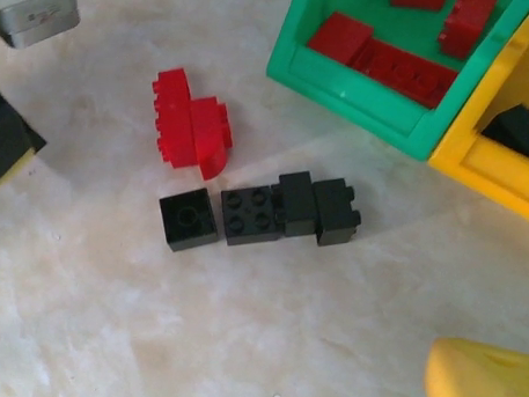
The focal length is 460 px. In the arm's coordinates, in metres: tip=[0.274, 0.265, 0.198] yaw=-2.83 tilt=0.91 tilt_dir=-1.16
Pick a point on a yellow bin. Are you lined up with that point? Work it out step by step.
Yellow bin: pixel (527, 74)
Spot straight below the gripper: (251, 393)
Gap right in the image ≈ 0.204 m
Gap up in the image ≈ 0.201 m
Image right, in the arm's axes = (cos(yaw), sin(yaw)) = (cos(-2.83), sin(-2.83)) = (-0.952, -0.307)
Image up, in the arm's axes = (-sin(yaw), cos(yaw)) = (0.307, -0.952)
Move = gap right · image right + gap up · image up = 0.204 · (-0.952, -0.307) + 0.201 · (0.307, -0.952) = (-0.133, -0.254) m
Goal = tip + move = (0.274, 0.265) + (-0.133, -0.254) = (0.141, 0.011) m
Length of the move = √((-0.133)² + (-0.254)²) = 0.287 m
Lined up (within 0.02 m)? 0.287 ≥ 0.02, so no
